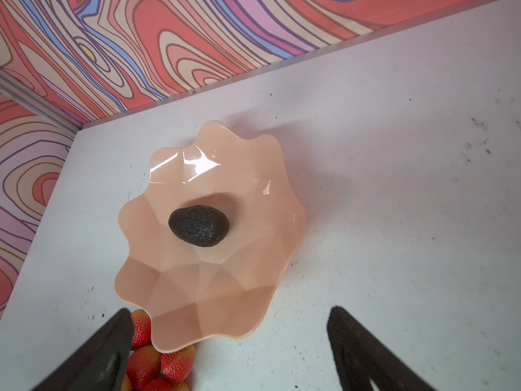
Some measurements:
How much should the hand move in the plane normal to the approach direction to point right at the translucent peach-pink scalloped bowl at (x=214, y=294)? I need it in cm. Go 1.6 cm to the left and 13.2 cm down.
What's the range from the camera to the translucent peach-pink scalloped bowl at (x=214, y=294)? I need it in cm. Depth: 26.2 cm.
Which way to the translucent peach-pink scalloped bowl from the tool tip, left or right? Easy: left.
